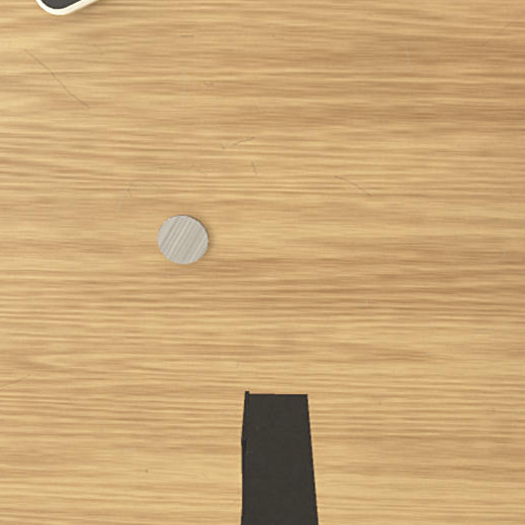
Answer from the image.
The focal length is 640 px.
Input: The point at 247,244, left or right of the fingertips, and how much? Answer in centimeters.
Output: right 2.5
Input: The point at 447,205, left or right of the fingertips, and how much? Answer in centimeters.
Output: right 12.3
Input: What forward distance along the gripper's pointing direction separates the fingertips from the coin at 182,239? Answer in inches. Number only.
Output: 6.8
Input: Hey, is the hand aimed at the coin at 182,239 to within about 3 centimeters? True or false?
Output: true
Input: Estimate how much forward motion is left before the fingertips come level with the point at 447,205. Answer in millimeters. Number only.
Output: 174
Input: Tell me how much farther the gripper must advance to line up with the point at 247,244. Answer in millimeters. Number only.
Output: 174
